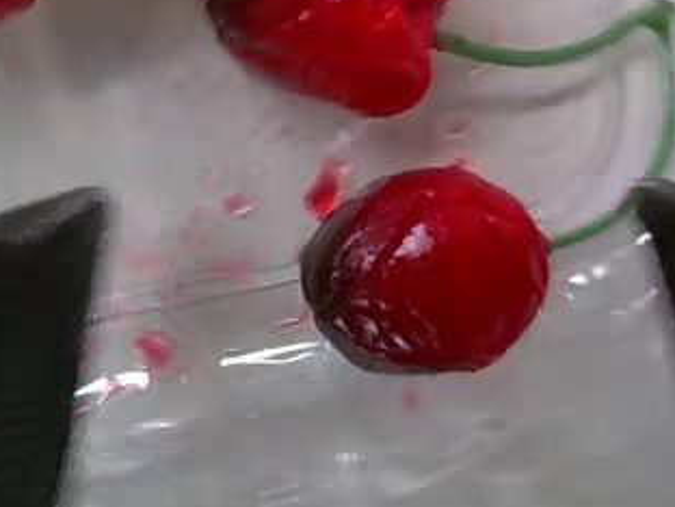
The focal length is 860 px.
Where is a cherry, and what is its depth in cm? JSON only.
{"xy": [422, 265], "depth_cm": 9.9}
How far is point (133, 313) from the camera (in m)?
0.12
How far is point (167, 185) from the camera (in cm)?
12.0
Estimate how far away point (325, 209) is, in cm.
12.1
